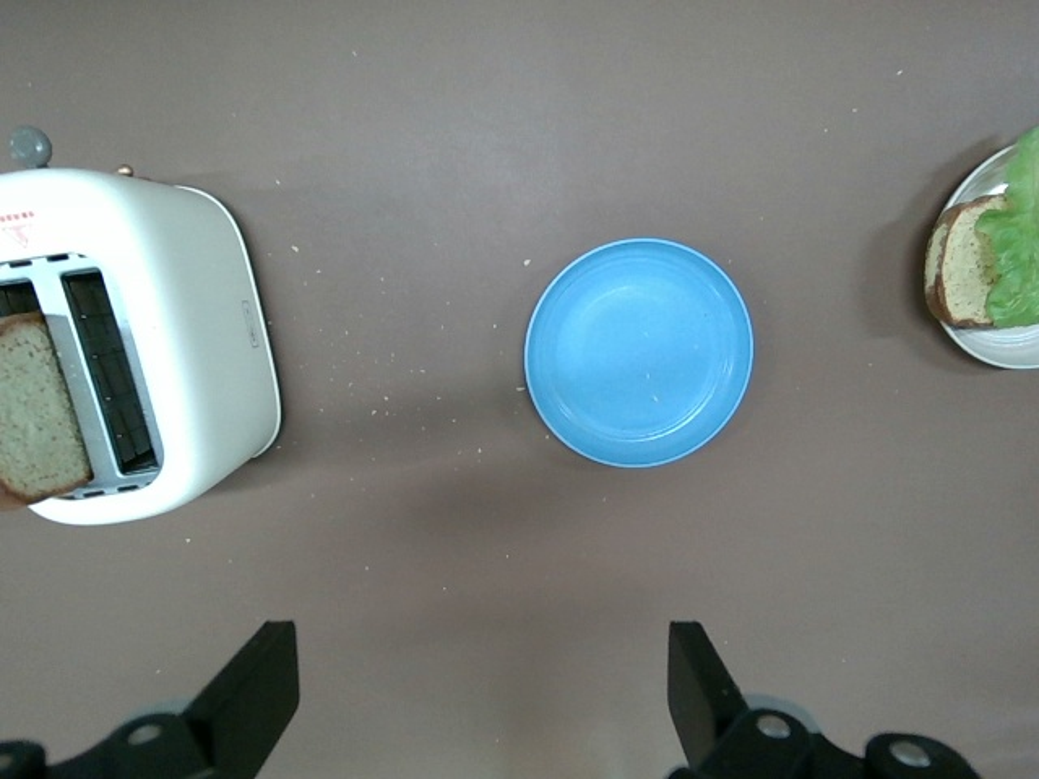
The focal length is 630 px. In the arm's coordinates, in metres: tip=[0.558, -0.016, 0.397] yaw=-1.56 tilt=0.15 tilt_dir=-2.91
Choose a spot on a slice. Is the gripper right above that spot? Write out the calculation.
Slice: at (44, 463)
Spot straight below the gripper: (497, 360)
Gap right in the image ≈ -0.263 m
Gap up in the image ≈ -0.018 m
Image right, in the arm's axes = (cos(yaw), sin(yaw)) = (cos(-1.56), sin(-1.56)) = (0.011, -1.000)
Image up, in the arm's axes = (-sin(yaw), cos(yaw)) = (1.000, 0.011)
Move = gap right × image right + gap up × image up = -0.263 × (0.011, -1.000) + (-0.018) × (1.000, 0.011) = (-0.021, 0.263) m
Target = tip + move = (0.558, -0.016) + (-0.021, 0.263) = (0.537, 0.247) m
Distance to move = √((-0.021)² + 0.263²) = 0.264 m
Lined up (within 0.02 m)? 0.264 ≥ 0.02, so no
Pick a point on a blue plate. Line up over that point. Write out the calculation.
Blue plate: at (640, 340)
Spot straight below the gripper: (497, 360)
Gap right in the image ≈ 0.127 m
Gap up in the image ≈ 0.016 m
Image right, in the arm's axes = (cos(yaw), sin(yaw)) = (cos(-1.56), sin(-1.56)) = (0.011, -1.000)
Image up, in the arm's axes = (-sin(yaw), cos(yaw)) = (1.000, 0.011)
Move = gap right × image right + gap up × image up = 0.127 × (0.011, -1.000) + 0.016 × (1.000, 0.011) = (0.017, -0.127) m
Target = tip + move = (0.558, -0.016) + (0.017, -0.127) = (0.575, -0.143) m
Distance to move = √(0.017² + (-0.127)²) = 0.128 m
Lined up before moving (within 0.02 m)? 0.128 ≥ 0.02, so no
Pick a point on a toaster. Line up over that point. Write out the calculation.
Toaster: at (132, 263)
Spot straight below the gripper: (497, 360)
Gap right in the image ≈ -0.214 m
Gap up in the image ≈ 0.093 m
Image right, in the arm's axes = (cos(yaw), sin(yaw)) = (cos(-1.56), sin(-1.56)) = (0.011, -1.000)
Image up, in the arm's axes = (-sin(yaw), cos(yaw)) = (1.000, 0.011)
Move = gap right × image right + gap up × image up = -0.214 × (0.011, -1.000) + 0.093 × (1.000, 0.011) = (0.091, 0.215) m
Target = tip + move = (0.558, -0.016) + (0.091, 0.215) = (0.649, 0.199) m
Distance to move = √(0.091² + 0.215²) = 0.233 m
Lined up before moving (within 0.02 m)? 0.233 ≥ 0.02, so no
